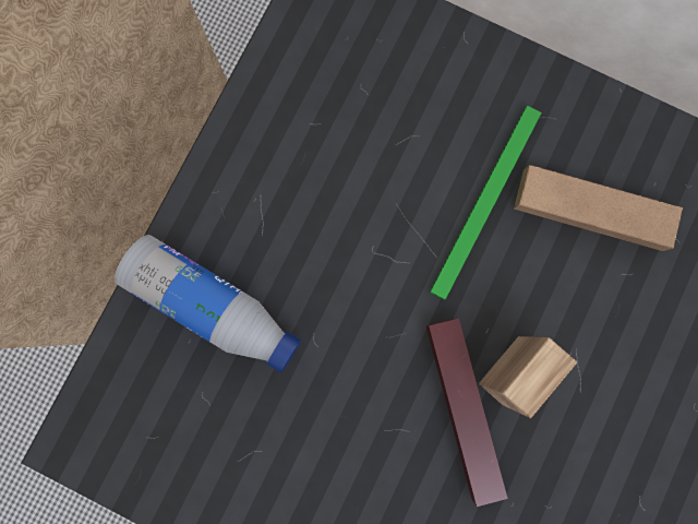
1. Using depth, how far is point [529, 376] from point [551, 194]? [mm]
~159 mm
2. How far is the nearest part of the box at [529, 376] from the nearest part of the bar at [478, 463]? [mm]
~5 mm
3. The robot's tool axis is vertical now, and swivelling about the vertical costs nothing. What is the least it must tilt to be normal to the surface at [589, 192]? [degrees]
~0°
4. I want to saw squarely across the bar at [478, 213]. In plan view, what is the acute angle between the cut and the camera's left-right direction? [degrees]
~26°
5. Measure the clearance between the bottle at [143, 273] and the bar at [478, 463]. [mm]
~102 mm
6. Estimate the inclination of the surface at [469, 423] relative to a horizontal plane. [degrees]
~0°
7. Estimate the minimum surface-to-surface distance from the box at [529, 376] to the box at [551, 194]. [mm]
~103 mm
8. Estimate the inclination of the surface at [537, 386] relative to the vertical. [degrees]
~90°
